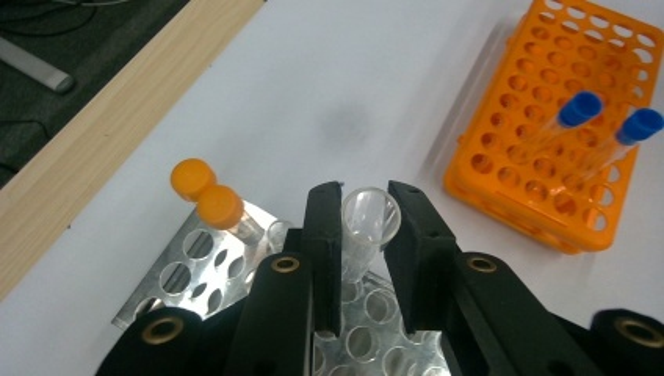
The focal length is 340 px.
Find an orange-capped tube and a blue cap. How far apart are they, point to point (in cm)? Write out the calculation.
Orange-capped tube: pixel (191, 176), depth ≈ 17.0 cm
Blue cap: pixel (581, 108), depth ≈ 18.8 cm
Gap across the image ≈ 21.3 cm
Depth gap = 18.8 - 17.0 = 1.8 cm
Total distance = sqrt(gap across the image^2 + depth gap^2) = sqrt(21.3^2 + 1.8^2) = 21.4 cm
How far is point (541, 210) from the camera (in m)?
0.251
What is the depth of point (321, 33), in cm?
37.1
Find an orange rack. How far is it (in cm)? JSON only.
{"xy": [581, 47], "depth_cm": 31.3}
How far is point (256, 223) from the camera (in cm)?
21.4
